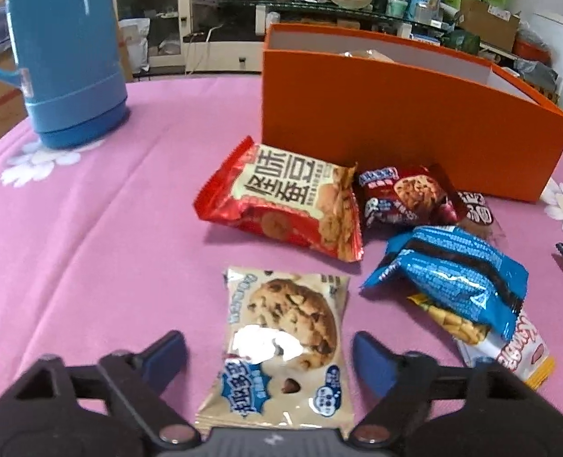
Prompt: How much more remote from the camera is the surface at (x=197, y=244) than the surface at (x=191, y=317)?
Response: 4.0 cm

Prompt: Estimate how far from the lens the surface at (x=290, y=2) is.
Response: 126.3 cm

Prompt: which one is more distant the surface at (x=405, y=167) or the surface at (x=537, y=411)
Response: the surface at (x=405, y=167)

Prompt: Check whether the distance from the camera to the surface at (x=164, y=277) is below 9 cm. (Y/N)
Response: N

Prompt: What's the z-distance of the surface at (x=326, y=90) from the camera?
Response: 21.2 cm

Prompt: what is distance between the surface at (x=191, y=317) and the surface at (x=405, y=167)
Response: 19.4 cm

